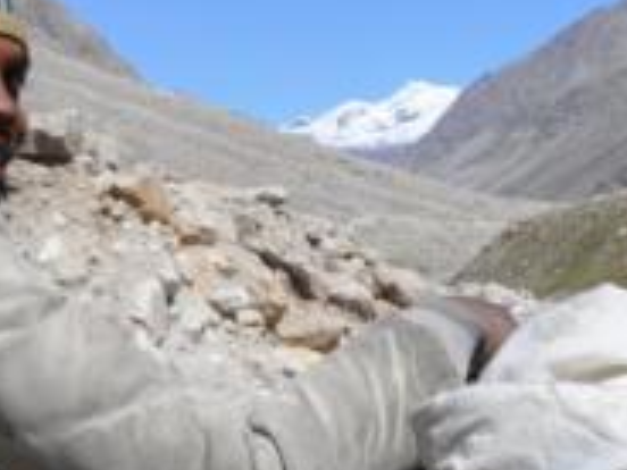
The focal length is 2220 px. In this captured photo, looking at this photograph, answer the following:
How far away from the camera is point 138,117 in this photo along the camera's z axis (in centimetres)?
7287

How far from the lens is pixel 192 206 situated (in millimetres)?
14288

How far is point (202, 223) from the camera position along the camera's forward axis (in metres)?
14.0

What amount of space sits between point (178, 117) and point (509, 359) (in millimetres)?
76190

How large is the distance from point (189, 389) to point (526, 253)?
2300 inches

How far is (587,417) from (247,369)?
9964mm

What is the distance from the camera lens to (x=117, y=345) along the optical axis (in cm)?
280

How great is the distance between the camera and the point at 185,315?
12.7 meters

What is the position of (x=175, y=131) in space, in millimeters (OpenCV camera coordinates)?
(-4587, -3443, 73603)

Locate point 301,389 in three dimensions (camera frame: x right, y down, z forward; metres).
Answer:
(-0.02, 0.21, 2.99)

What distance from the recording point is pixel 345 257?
15.5 metres

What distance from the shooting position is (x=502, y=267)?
6132 centimetres

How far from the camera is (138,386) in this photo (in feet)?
9.17

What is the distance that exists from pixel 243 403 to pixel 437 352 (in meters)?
0.28

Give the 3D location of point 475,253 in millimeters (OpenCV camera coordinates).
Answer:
(4773, 559, 65997)

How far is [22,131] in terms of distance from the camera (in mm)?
3393
